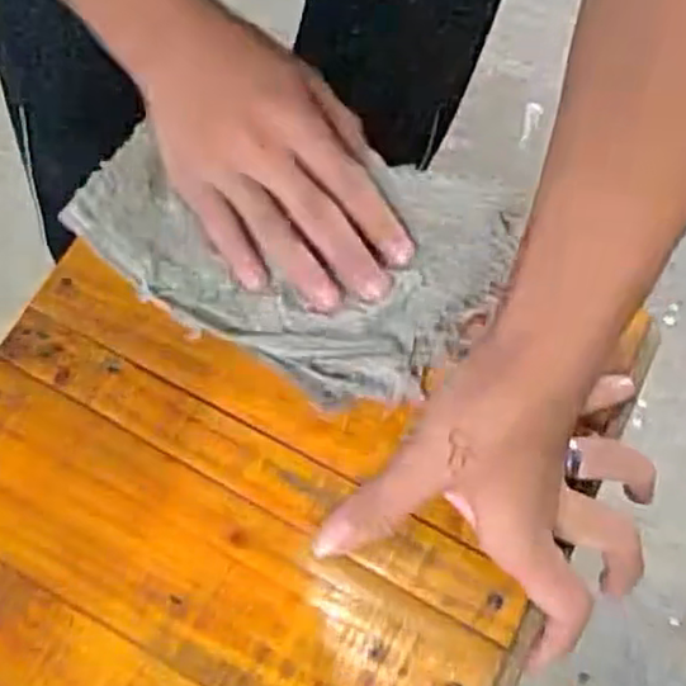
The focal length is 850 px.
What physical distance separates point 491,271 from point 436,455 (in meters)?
0.125

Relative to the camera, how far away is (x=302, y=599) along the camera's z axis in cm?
34.8

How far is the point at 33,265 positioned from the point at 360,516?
81.6cm

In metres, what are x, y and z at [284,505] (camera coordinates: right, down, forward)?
(-0.026, 0.071, 0.369)

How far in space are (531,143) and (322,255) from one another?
29.99 inches

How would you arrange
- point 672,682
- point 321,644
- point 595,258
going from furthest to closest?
1. point 672,682
2. point 321,644
3. point 595,258

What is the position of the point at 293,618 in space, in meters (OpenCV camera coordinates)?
(-0.021, 0.114, 0.344)

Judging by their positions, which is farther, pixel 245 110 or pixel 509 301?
pixel 245 110

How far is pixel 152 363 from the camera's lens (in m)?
0.396

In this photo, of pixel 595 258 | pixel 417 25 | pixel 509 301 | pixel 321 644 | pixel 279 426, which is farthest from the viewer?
pixel 417 25

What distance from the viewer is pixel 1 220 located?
105.5cm

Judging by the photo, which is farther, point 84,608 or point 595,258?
point 84,608

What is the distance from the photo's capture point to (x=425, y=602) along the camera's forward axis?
1.161ft

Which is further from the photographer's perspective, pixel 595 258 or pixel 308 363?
pixel 308 363

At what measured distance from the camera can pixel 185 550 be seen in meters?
0.355

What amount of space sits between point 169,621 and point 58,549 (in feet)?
0.190

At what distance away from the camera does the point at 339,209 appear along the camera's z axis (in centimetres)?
41.5

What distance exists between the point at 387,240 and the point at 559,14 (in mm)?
777

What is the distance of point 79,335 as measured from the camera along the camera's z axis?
399mm

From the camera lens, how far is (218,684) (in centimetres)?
33.0

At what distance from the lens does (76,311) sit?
1.330 ft

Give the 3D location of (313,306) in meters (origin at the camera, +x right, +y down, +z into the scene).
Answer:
(-0.015, -0.017, 0.406)

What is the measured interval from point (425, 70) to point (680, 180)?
18.58 inches
